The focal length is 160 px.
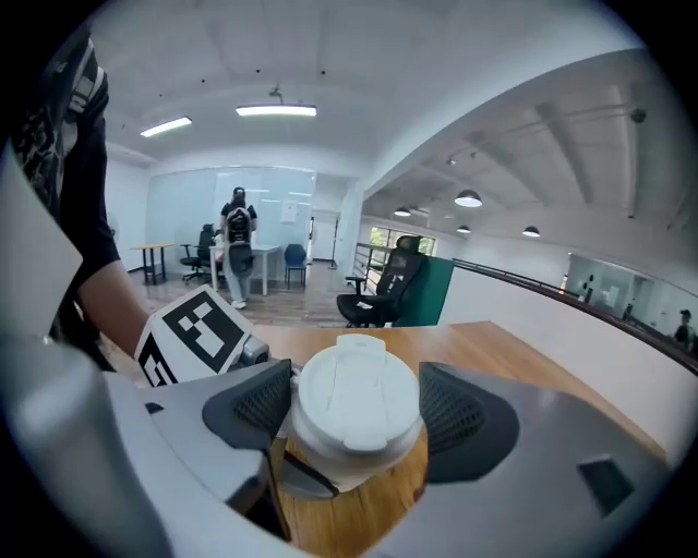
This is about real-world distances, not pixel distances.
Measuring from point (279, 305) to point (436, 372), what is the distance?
2577mm

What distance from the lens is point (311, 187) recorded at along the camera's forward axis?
323.6 cm

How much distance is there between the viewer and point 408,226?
5115mm

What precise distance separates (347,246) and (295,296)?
1.786m

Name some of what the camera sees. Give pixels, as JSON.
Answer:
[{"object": "white lid", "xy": [354, 395]}]

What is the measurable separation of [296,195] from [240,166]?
144.8cm

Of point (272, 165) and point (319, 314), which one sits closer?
point (319, 314)

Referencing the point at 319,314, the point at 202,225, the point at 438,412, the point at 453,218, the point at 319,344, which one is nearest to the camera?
the point at 438,412

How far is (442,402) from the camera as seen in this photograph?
62mm

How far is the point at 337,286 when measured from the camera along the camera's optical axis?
372.5 centimetres

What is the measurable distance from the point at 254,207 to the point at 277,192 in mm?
590

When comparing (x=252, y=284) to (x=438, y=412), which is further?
(x=252, y=284)

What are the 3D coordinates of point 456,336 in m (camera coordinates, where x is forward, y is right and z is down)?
(0.542, 0.387, 0.202)

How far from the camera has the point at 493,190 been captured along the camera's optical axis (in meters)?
3.789

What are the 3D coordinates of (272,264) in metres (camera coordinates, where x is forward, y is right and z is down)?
(3.402, -1.769, -0.395)

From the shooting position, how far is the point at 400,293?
1.453 m

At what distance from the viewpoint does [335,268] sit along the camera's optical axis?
5351mm

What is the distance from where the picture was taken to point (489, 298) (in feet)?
2.430
